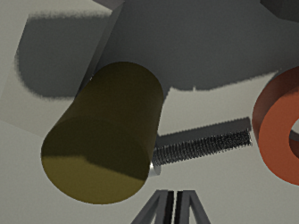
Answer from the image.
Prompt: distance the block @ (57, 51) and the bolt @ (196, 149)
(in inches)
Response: Roughly 3.2in.

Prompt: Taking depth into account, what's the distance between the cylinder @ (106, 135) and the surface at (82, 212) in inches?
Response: Roughly 4.5in.

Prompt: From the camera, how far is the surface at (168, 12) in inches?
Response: Roughly 5.6in.

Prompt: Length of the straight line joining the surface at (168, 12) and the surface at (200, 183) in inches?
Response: Roughly 4.0in.

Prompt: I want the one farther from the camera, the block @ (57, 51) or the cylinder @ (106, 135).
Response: The block.

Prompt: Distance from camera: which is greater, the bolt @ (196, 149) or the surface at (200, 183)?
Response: The surface at (200, 183).

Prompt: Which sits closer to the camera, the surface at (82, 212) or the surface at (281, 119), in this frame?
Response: The surface at (281, 119).

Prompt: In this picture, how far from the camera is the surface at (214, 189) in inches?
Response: Roughly 7.5in.

